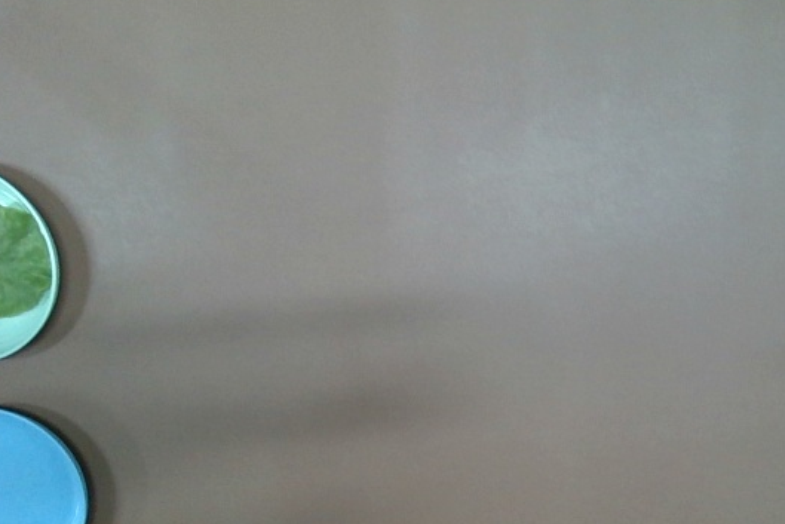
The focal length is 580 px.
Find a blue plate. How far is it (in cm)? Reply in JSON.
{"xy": [33, 493], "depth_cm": 61.6}
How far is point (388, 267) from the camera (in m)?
0.57
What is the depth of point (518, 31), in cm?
52.3
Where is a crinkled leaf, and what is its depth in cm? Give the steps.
Pixel: (14, 251)
Edges: (15, 208), (15, 315)
Apparent span = 315 - 208 = 107 px
True span ≈ 10.5 cm
Distance from the camera = focal length · true span / apparent span = 580 · 10.5 / 107 = 56.9 cm
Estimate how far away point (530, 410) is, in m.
0.59
